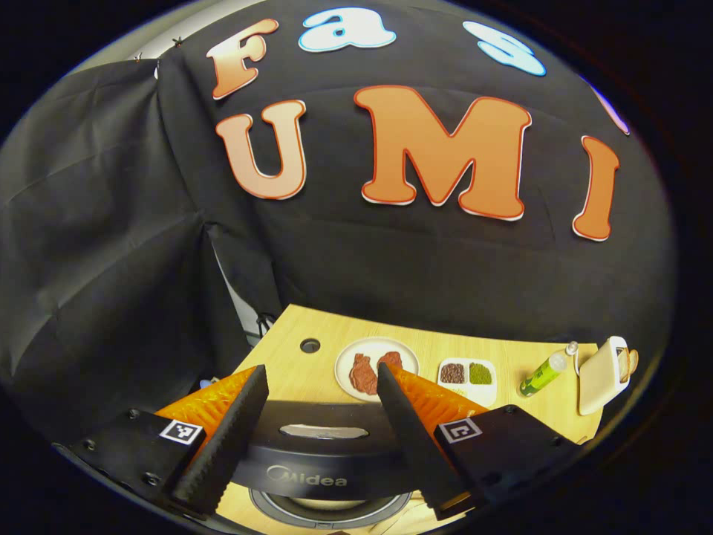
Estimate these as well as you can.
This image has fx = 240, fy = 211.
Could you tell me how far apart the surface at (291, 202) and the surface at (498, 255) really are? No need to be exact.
0.57 metres
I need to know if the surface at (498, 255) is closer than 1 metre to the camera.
yes
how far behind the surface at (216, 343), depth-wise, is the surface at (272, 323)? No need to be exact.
0.25 metres
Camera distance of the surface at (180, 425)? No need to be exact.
0.05 metres
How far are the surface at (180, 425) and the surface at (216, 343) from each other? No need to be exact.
1.13 metres
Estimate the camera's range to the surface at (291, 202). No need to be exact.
0.62 metres
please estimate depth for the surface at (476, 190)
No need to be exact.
0.43 metres
